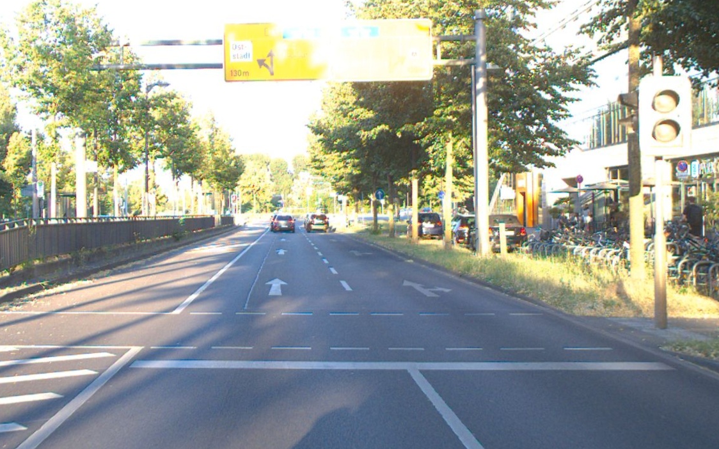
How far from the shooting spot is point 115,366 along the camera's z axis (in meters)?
10.1

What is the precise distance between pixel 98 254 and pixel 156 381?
20.0 meters

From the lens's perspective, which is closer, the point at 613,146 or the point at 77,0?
the point at 77,0

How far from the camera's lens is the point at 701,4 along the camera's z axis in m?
16.4

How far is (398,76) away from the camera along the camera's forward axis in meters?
31.7

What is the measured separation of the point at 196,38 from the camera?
31.0 metres

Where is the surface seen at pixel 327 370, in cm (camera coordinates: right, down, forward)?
(-31, 135, 1003)

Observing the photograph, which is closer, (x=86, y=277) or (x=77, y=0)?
(x=86, y=277)

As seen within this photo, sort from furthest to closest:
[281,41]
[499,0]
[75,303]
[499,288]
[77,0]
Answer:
[499,0]
[281,41]
[77,0]
[499,288]
[75,303]

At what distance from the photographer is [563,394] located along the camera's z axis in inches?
352

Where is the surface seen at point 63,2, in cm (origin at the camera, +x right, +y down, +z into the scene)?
(-768, -551, 2643)

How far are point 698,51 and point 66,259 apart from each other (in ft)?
49.1

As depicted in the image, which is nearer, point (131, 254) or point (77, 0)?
point (77, 0)

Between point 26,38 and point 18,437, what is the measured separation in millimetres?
20360

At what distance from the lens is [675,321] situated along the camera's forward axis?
14552mm

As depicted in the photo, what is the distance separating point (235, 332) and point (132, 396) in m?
4.54

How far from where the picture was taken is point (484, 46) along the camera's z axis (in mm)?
36929

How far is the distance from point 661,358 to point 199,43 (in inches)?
902

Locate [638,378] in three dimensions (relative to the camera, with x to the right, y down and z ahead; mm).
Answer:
(2619, 1377, 9855)

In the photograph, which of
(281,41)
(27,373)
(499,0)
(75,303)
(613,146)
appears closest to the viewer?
(27,373)

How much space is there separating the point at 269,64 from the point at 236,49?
1.09 m

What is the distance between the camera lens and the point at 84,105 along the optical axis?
26466mm

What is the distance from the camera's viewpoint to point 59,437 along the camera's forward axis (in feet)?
22.9
